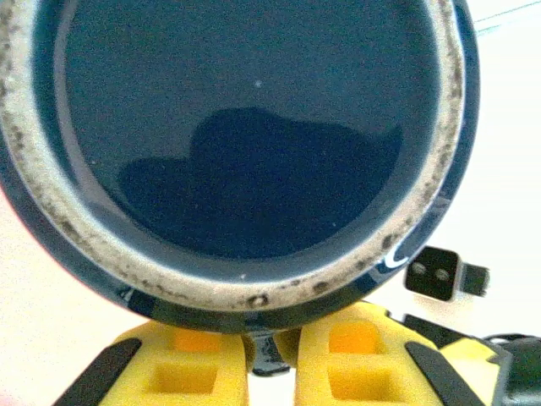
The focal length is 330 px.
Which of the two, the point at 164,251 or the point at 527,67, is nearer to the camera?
the point at 164,251

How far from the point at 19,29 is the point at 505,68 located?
757mm

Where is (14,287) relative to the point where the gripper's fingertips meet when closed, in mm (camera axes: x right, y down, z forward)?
(-189, 33, 147)

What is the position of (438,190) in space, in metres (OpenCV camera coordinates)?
(0.032, -0.002, 0.062)

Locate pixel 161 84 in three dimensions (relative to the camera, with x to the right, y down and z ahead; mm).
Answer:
(-20, -22, 61)

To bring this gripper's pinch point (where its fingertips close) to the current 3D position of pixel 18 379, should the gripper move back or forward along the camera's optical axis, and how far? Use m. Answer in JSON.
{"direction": "forward", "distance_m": 0.142}

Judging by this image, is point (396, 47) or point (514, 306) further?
point (514, 306)

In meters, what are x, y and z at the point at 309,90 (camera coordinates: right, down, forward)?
(0.008, -0.021, 0.062)

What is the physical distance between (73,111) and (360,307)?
0.232 ft

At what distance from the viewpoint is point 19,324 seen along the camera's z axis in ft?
0.794

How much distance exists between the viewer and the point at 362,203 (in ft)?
0.214

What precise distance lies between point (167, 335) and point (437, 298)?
0.261 meters

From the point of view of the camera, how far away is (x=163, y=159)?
0.203 ft

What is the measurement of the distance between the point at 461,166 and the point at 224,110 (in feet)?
0.152

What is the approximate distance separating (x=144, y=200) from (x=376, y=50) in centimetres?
5.3

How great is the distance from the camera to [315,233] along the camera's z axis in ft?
0.212

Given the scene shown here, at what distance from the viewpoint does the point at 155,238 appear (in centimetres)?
6.2

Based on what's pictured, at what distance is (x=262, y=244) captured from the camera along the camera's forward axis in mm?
64

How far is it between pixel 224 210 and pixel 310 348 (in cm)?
3.1

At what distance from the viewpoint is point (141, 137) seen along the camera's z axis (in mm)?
61

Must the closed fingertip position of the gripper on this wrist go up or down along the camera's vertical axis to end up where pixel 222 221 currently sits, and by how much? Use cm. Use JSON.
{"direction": "up", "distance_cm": 2.6}

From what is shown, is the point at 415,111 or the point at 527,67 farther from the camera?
the point at 527,67

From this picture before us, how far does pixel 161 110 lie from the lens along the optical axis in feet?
0.200

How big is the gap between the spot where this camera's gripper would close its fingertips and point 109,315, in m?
0.269

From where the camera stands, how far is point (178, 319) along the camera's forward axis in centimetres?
5.8
